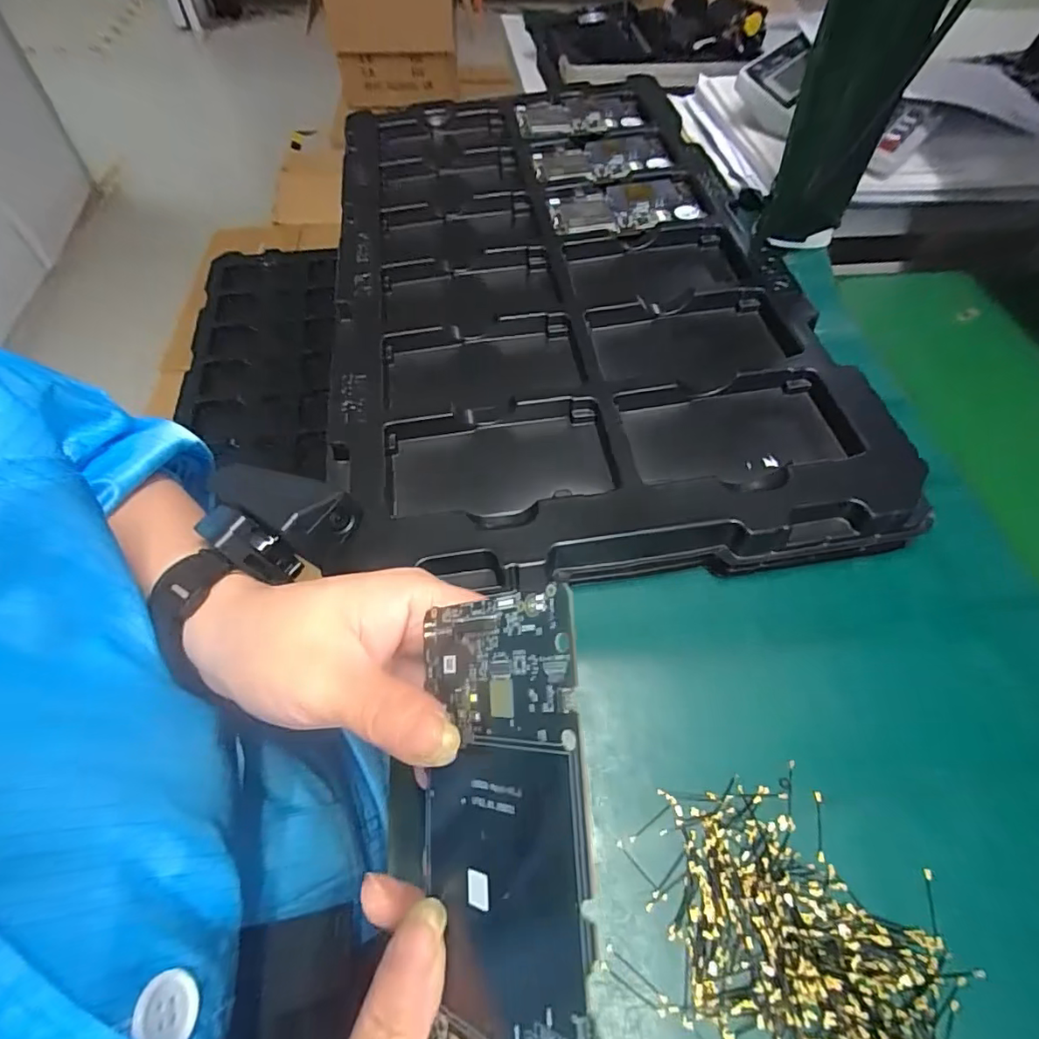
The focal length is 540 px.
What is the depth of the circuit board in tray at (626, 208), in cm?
45.4
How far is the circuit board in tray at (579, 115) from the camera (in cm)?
54.1
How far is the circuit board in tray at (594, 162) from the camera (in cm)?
50.2
